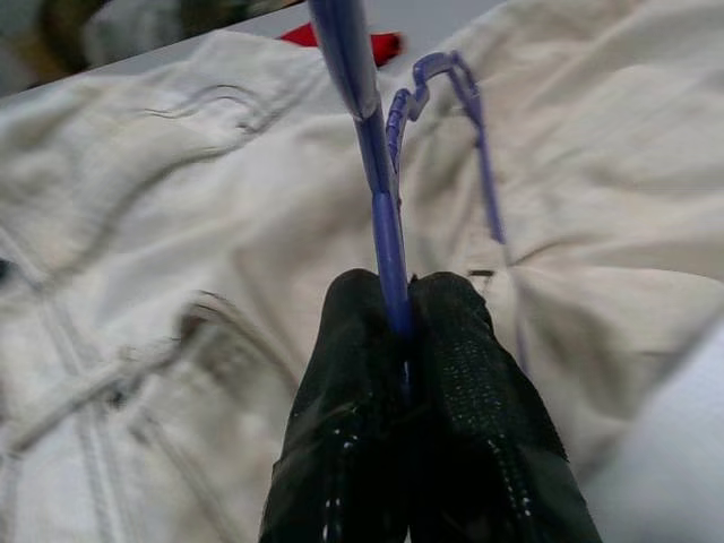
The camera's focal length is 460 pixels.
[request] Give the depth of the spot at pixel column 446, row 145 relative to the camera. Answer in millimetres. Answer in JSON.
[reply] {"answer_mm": 193}
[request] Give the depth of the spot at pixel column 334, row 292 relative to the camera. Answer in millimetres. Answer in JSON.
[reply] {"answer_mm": 83}
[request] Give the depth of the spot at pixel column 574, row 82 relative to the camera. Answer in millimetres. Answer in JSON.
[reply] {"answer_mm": 244}
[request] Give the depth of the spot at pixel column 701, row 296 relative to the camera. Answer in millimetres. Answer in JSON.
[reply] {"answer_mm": 137}
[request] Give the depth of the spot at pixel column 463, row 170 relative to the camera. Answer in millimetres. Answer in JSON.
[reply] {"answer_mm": 194}
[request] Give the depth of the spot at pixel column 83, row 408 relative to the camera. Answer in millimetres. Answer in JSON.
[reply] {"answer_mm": 160}
